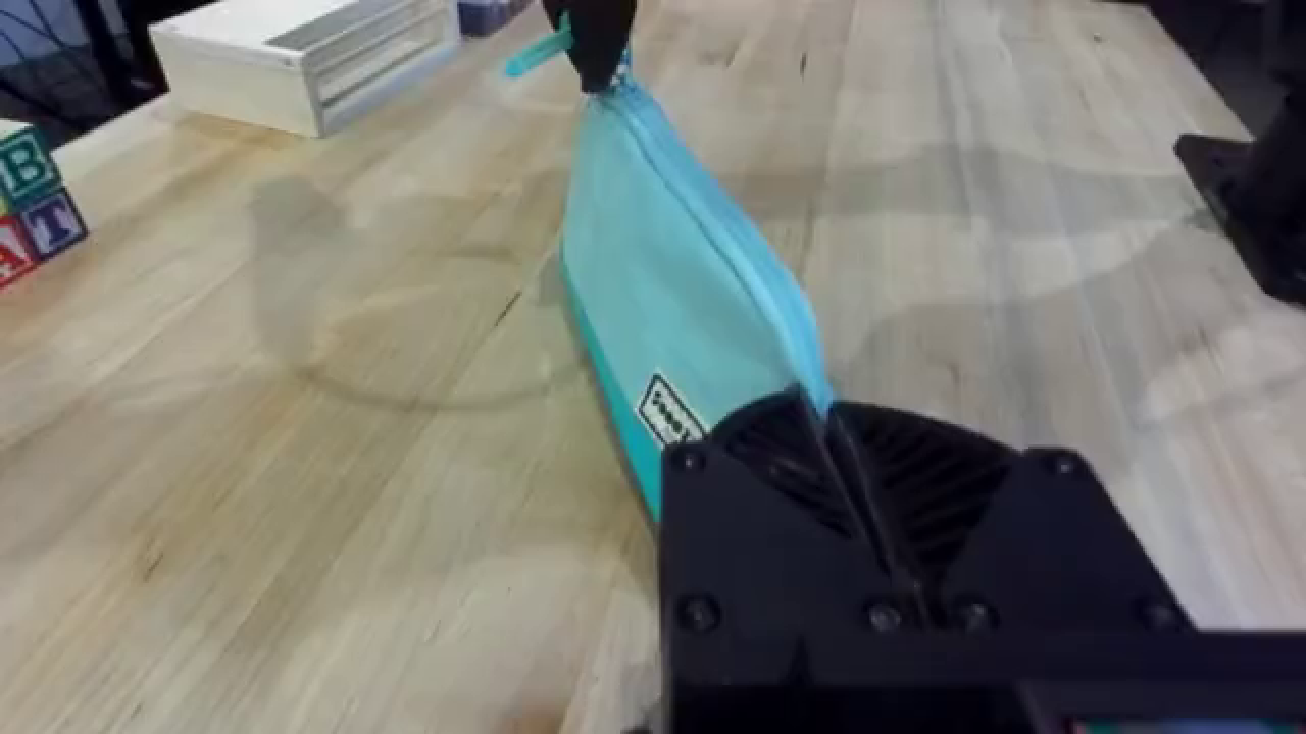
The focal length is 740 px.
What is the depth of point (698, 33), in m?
0.837
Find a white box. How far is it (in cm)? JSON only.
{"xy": [282, 64], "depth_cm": 47.6}
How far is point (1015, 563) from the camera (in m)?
0.120
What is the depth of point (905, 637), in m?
0.099
